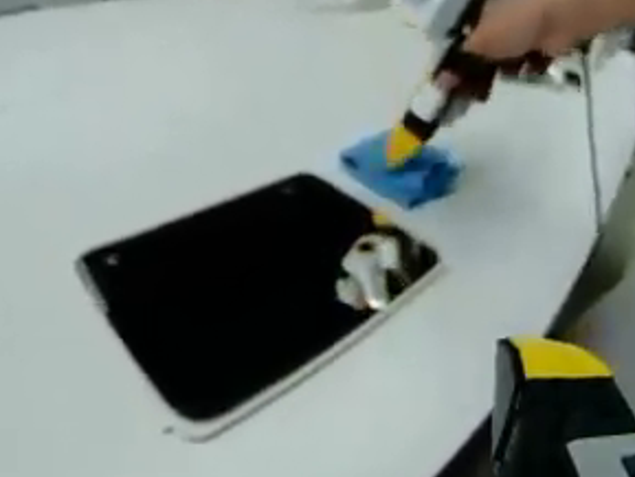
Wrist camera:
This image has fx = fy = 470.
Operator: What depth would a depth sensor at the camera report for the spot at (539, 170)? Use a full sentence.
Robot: The camera depth at the spot at (539, 170) is 51.4 cm.
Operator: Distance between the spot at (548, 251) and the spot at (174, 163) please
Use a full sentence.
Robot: As the crow flies, the spot at (548, 251) to the spot at (174, 163) is 36.0 cm.
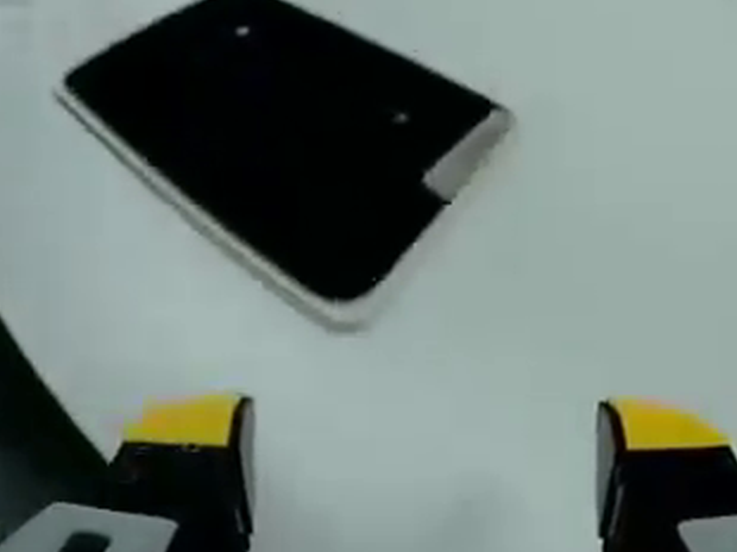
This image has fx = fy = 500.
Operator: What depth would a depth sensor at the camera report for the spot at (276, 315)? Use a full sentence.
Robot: The camera depth at the spot at (276, 315) is 19.1 cm.
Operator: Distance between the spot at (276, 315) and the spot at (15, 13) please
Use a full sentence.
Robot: As the crow flies, the spot at (276, 315) to the spot at (15, 13) is 34.4 cm.
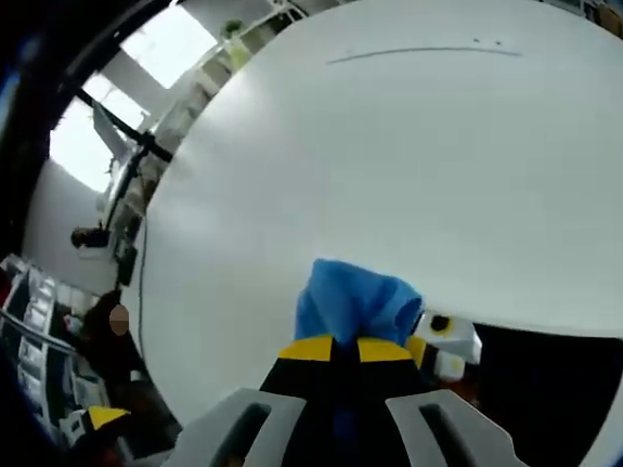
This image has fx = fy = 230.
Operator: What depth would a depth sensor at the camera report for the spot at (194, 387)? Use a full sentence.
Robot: The camera depth at the spot at (194, 387) is 19.3 cm.
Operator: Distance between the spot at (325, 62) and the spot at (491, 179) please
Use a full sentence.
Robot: As the crow flies, the spot at (325, 62) to the spot at (491, 179) is 33.1 cm.
